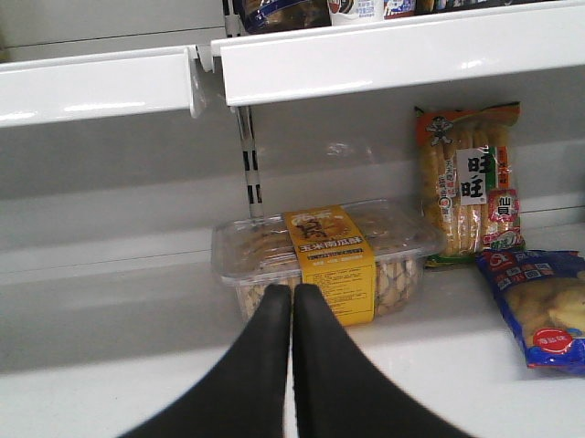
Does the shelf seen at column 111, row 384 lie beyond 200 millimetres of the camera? yes
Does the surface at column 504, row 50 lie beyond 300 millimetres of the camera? no
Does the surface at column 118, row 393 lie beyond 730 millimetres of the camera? no
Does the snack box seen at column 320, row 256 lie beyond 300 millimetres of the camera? yes
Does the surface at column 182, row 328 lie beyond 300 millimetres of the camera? yes
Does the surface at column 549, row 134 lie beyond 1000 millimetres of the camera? no
